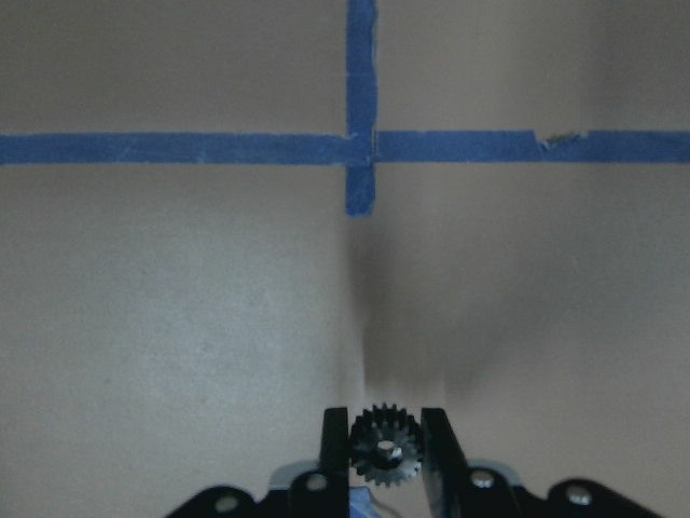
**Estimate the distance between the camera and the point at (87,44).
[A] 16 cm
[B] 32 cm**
[A] 16 cm

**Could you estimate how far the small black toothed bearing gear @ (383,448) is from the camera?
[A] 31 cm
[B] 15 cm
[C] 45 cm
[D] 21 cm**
[B] 15 cm

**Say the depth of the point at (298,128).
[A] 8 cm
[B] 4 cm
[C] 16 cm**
[C] 16 cm

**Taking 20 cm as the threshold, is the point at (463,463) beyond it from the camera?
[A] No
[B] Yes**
[A] No

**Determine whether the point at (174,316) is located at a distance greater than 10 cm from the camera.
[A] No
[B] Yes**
[B] Yes

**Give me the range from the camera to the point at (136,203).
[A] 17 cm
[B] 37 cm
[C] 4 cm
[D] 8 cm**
[A] 17 cm

